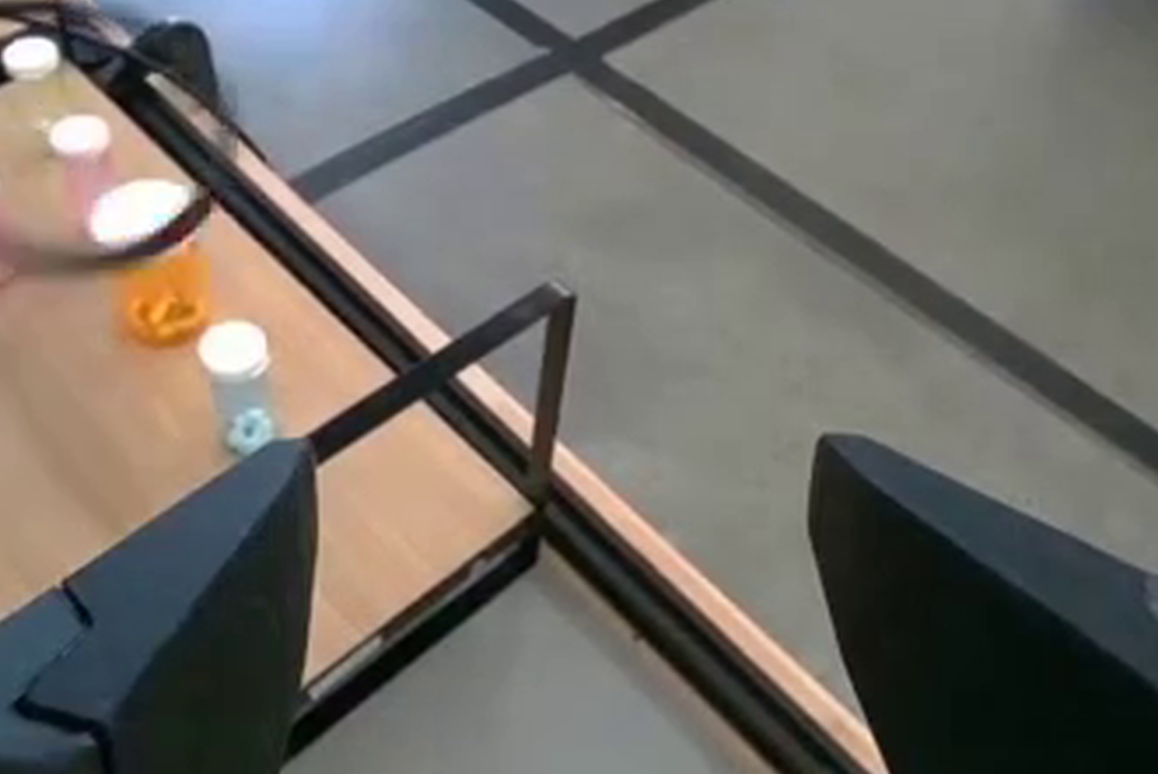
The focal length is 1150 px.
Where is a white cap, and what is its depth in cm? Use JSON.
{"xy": [145, 204], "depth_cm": 57.5}
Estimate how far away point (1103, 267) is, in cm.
182.9
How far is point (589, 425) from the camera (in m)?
1.584
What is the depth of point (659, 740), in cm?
45.2
